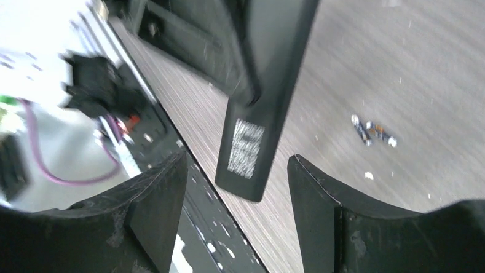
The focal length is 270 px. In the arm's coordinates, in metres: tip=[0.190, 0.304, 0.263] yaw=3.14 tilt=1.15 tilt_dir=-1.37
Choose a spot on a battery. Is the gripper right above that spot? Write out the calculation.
Battery: pixel (359, 126)
Going straight down, the gripper lands at: (258, 161)
Gap right in the image ≈ 0.068 m
Gap up in the image ≈ 0.061 m
Image right, in the arm's axes = (cos(yaw), sin(yaw)) = (cos(3.14), sin(3.14)) = (-1.000, 0.002)
Image up, in the arm's axes = (-sin(yaw), cos(yaw)) = (-0.002, -1.000)
Move = gap right · image right + gap up · image up = 0.068 · (-1.000, 0.002) + 0.061 · (-0.002, -1.000) = (-0.068, -0.061) m
Target = tip + move = (0.190, 0.304) + (-0.068, -0.061) = (0.122, 0.243) m
Distance to move = √((-0.068)² + (-0.061)²) = 0.091 m
Lined up (within 0.02 m)? 0.091 ≥ 0.02, so no
